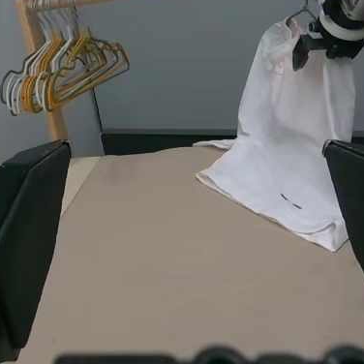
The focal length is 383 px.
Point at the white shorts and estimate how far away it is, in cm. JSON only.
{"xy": [292, 122], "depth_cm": 58.7}
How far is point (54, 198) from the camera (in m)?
0.09
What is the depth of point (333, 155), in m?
0.10
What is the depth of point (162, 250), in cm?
45.1
